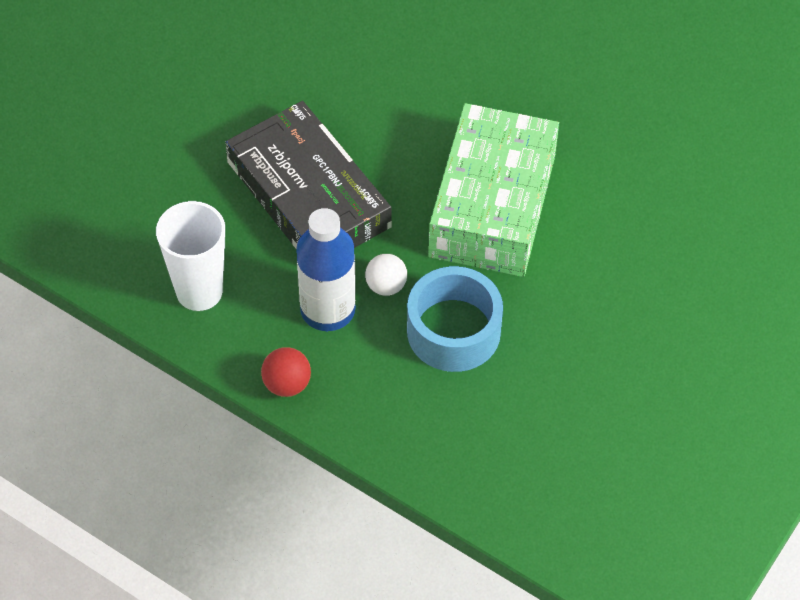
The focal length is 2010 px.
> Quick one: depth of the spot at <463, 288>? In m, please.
2.05 meters.
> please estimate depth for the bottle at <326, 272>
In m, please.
1.96 meters.
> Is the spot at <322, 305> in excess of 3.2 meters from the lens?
No.
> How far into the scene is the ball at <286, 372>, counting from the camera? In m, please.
1.98 meters.
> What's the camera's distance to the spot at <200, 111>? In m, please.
2.20 meters.
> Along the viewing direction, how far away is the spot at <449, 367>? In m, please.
2.02 meters.
